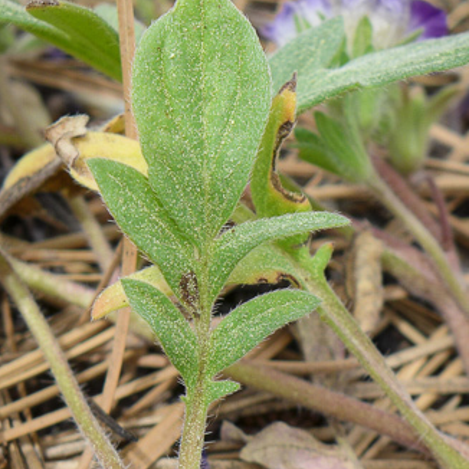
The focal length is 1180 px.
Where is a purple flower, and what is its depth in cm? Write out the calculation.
Position in the image: (360, 6)
Edge pixels: (278, 13), (443, 12)
Size in the image = sqrt((443 - 278)^2 + (13 - 12)^2) = 165 px
Actual size ≈ 1.8 cm
Depth = focal length * actual size / size in the image = 1180 * 1.8 / 165 = 12.9 cm
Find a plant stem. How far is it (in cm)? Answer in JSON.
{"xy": [78, 413], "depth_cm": 10.5}
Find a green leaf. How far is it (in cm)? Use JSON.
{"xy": [202, 102], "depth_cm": 9.4}
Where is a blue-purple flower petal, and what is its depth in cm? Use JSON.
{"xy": [298, 17], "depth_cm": 12.8}
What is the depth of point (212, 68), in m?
0.094
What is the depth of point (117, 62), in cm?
11.4
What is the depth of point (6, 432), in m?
0.114
